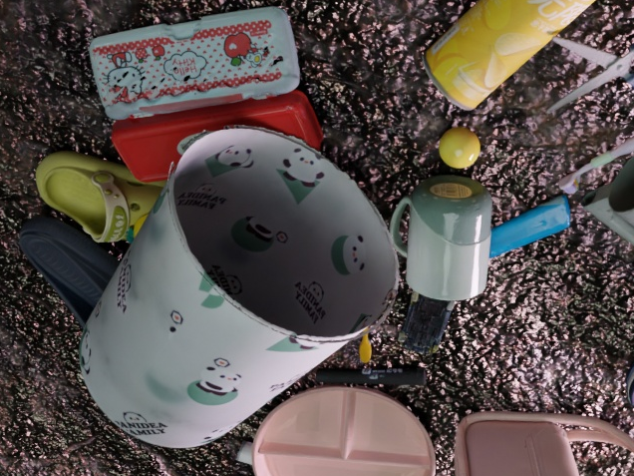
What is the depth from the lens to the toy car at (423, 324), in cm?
102.3
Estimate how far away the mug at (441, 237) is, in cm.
92.5
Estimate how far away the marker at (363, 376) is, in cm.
109.4
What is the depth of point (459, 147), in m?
0.869
